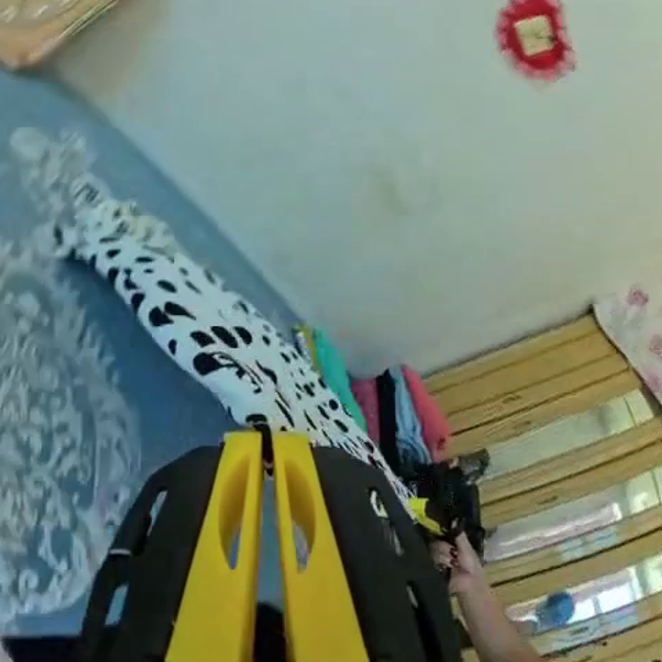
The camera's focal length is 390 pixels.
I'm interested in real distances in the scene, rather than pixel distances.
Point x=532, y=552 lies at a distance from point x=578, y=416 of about 0.82 meters.
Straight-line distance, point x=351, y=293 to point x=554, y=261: 1.11 meters.
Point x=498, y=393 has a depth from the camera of 2.24 meters.
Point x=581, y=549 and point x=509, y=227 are 1.66 meters apart.
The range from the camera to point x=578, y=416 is 2.02 meters.
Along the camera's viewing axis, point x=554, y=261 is 1.92 meters out.
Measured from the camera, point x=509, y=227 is 1.67 meters away.
